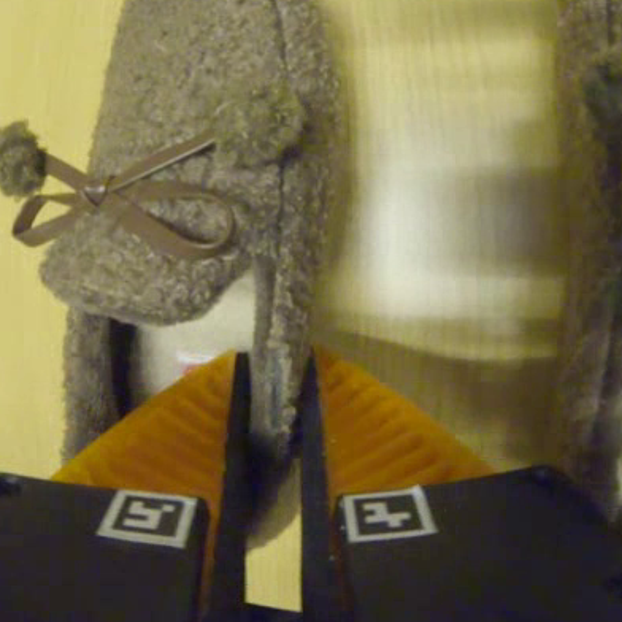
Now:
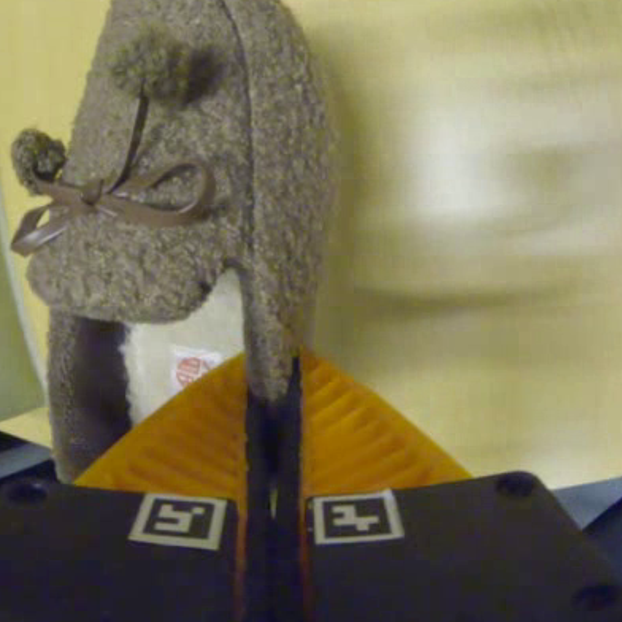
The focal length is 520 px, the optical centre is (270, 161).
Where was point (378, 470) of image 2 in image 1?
on the gripper
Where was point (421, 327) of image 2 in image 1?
hidden
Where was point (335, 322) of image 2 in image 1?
hidden
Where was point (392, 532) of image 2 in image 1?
on the gripper
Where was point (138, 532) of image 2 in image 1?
on the gripper
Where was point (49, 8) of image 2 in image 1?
out of view
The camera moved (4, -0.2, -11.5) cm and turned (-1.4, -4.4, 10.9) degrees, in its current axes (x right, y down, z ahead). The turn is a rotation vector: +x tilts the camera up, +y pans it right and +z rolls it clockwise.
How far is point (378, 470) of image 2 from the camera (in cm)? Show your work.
In image 1: it moves with the camera, so can't triangulate
Depth ~ 8.2 cm
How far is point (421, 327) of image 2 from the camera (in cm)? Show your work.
In image 1: hidden, so can't triangulate
Depth ~ 24.6 cm
